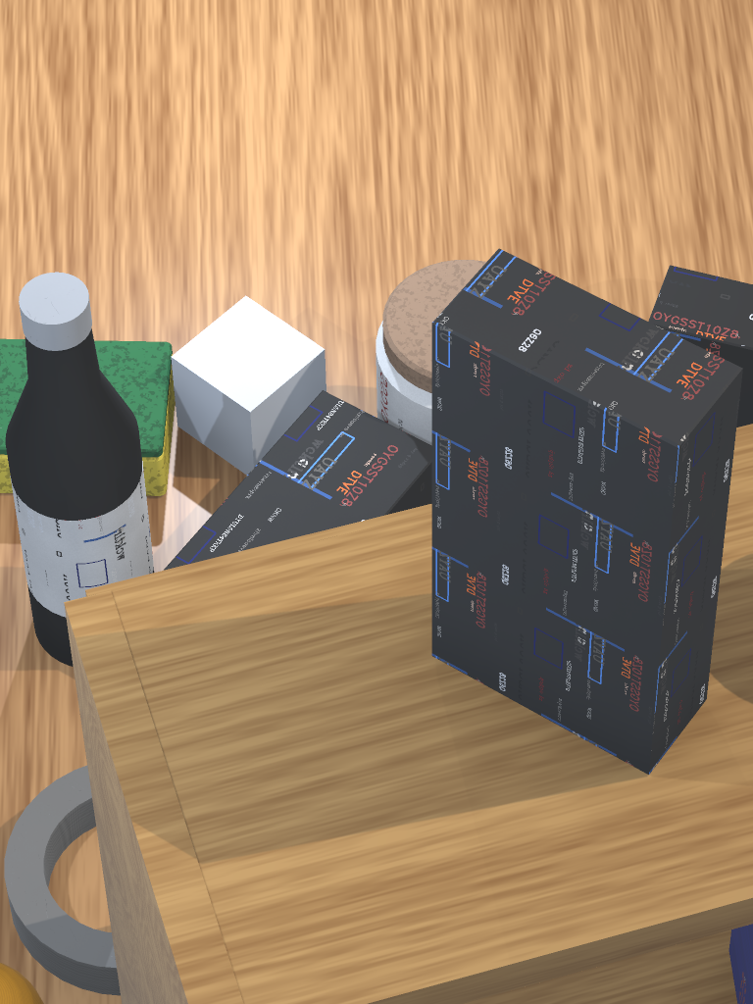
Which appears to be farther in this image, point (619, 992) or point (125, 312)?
point (125, 312)

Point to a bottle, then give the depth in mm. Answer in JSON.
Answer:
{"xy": [73, 463], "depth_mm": 1492}

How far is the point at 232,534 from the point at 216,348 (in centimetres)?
13.2

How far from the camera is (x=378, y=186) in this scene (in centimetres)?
180.0

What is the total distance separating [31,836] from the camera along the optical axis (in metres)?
1.520

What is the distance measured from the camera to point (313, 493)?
5.182ft

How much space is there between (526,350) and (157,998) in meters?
0.331

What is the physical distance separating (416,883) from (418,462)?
1.464ft

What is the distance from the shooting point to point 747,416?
1551mm

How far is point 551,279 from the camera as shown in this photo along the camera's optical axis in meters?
1.096

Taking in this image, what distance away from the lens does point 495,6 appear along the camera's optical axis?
74.18 inches

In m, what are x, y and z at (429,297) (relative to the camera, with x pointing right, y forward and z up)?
(0.025, 1.606, 0.097)

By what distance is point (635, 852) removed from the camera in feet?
3.862

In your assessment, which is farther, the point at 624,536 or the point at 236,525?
the point at 236,525

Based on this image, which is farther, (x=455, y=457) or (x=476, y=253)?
(x=476, y=253)

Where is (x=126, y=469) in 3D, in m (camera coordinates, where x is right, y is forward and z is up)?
(-0.111, 1.509, 0.015)

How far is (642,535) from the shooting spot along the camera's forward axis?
1097mm

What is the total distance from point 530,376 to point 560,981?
47.6cm
